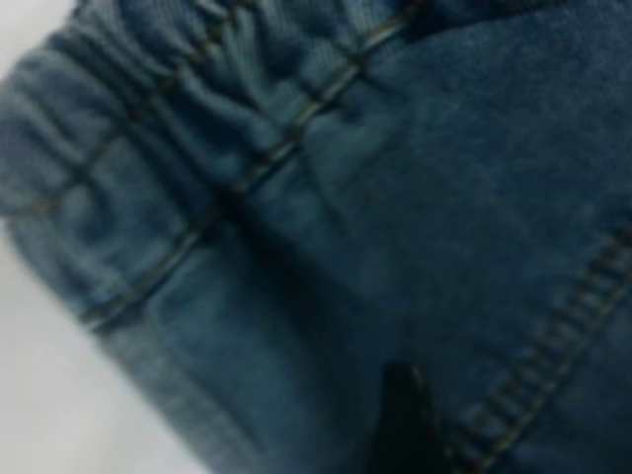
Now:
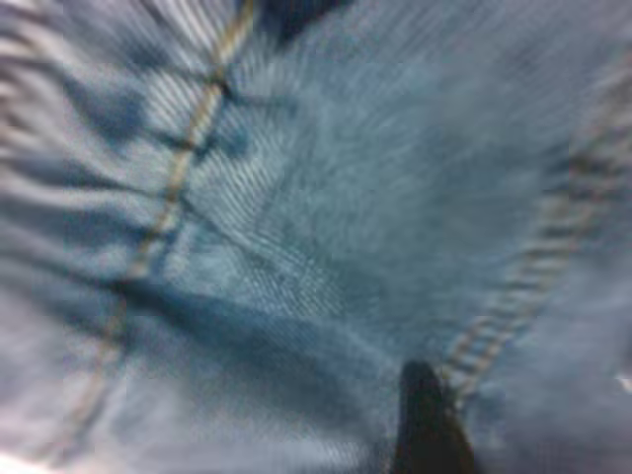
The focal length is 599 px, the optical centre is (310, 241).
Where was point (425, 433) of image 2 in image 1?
on the gripper
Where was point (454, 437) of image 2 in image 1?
on the gripper
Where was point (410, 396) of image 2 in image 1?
on the gripper
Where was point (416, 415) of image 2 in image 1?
on the gripper
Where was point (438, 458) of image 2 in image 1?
on the gripper
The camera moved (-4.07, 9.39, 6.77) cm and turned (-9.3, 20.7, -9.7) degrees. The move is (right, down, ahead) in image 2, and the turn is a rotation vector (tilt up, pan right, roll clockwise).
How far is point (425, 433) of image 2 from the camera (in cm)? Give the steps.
In image 1: it moves with the camera, so can't triangulate
Depth by eye ≈ 9.5 cm
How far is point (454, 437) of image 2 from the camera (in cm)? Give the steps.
In image 1: it moves with the camera, so can't triangulate
Depth by eye ≈ 9.4 cm
